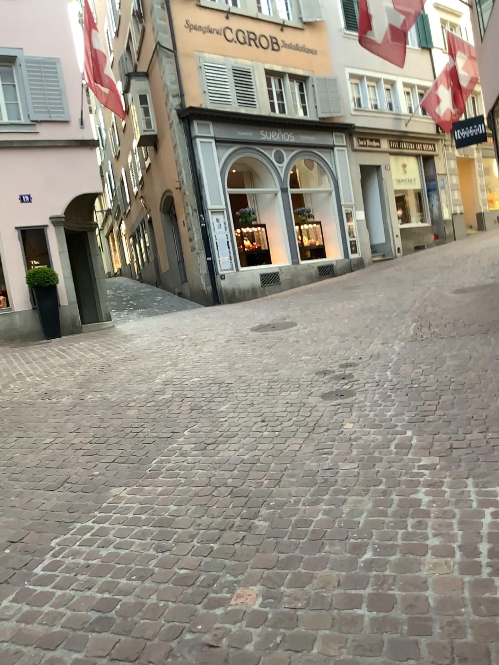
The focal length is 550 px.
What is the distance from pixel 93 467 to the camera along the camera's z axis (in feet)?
12.0

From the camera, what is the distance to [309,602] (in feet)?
6.52

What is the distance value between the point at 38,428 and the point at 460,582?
373 cm

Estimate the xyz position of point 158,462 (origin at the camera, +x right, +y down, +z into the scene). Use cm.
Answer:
(-59, 90, 361)

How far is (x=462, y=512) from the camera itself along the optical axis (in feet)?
7.82

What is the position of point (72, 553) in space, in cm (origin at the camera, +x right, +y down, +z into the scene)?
(-84, 109, 264)

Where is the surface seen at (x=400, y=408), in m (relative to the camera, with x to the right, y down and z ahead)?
(1.07, 0.58, 3.90)

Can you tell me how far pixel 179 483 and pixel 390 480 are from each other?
1212 millimetres

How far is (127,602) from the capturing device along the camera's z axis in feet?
7.21

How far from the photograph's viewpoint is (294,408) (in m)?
4.34

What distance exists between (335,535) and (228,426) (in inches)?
72.3

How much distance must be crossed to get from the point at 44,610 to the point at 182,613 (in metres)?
0.60

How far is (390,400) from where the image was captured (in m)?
4.11

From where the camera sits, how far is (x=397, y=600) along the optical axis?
1.90m

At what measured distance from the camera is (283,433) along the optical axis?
12.5 feet

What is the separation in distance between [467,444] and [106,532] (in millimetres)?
1997

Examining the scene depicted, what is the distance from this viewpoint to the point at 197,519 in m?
2.78
